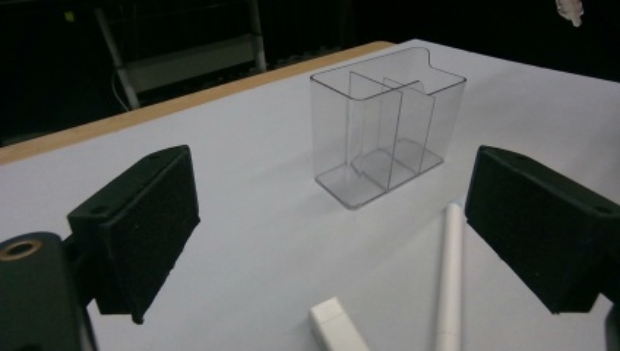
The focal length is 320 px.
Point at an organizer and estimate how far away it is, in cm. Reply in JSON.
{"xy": [386, 125], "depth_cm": 24.2}
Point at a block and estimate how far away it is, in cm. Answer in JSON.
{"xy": [337, 325], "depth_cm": 17.6}
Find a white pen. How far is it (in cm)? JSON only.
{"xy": [449, 277], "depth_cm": 20.7}
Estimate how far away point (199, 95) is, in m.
0.54
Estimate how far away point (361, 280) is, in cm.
22.1
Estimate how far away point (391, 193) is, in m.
0.29
